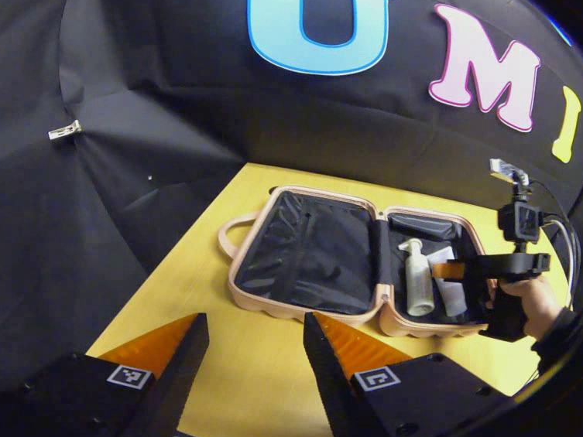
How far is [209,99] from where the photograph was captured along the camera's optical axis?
1.700 ft

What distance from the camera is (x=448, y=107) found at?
17.15 inches

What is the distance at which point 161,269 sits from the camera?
412mm

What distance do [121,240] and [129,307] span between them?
361 millimetres

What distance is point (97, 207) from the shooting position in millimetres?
526

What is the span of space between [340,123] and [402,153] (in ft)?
0.62

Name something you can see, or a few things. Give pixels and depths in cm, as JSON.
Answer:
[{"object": "white tube", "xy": [449, 292], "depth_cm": 37.3}, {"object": "yellow table", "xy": [244, 385], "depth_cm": 26.9}, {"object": "pink suitcase", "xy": [311, 254], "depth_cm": 43.3}, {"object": "white pump bottle", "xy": [418, 281], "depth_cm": 40.1}]

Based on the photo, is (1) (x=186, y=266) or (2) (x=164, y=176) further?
(2) (x=164, y=176)

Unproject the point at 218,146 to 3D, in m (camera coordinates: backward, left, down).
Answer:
(-0.664, 0.207, -0.236)

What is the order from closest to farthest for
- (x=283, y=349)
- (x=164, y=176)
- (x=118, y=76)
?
(x=283, y=349), (x=118, y=76), (x=164, y=176)

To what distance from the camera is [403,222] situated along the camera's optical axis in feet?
1.71

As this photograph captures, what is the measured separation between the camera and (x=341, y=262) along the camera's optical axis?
0.42 meters

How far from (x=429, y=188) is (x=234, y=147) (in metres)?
0.59

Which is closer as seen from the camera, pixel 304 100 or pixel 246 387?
pixel 246 387

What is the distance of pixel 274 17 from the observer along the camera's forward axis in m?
0.33

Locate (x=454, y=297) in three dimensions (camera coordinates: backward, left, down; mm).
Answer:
(-360, -301, 165)

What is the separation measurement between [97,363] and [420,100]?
64.4cm

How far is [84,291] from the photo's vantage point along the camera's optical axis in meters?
0.49
